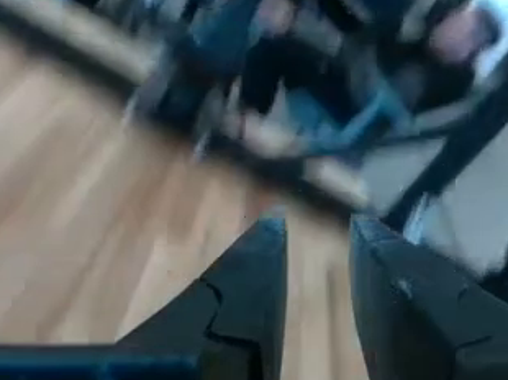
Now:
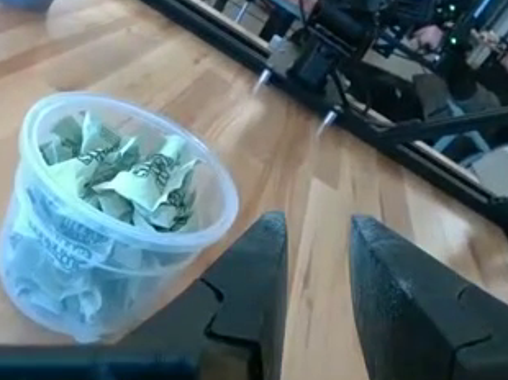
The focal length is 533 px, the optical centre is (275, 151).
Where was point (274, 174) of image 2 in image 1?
[111, 243]
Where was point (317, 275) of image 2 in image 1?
hidden
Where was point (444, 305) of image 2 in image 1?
on the gripper
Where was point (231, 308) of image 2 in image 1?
on the gripper
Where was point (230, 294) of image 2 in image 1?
on the gripper
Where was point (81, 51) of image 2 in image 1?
out of view
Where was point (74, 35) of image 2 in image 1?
out of view
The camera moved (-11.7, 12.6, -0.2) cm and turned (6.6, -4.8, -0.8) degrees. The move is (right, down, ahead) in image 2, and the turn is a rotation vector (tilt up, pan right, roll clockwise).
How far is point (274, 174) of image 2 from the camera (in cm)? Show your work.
Match in image 1: (111, 243)
Lens distortion: small
Without the rotation = (111, 243) rotated by (-6.6, 4.8, 0.8) degrees = (153, 303)
Parallax in y = 303 − 174 = 129 px
Pixels from centre = 303 − 151 = 152 px
Depth = (focal length × move down − pixels from centre × move ahead) / parallax = (533 × 12.6 − 152 × (-0.2)) / 129 = (6715.8 − (-30.4)) / 129 = 6746.2 / 129 = 52.3 cm
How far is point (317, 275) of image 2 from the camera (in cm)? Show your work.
Match in image 1: hidden, so can't triangulate
Depth by eye ≈ 41.2 cm
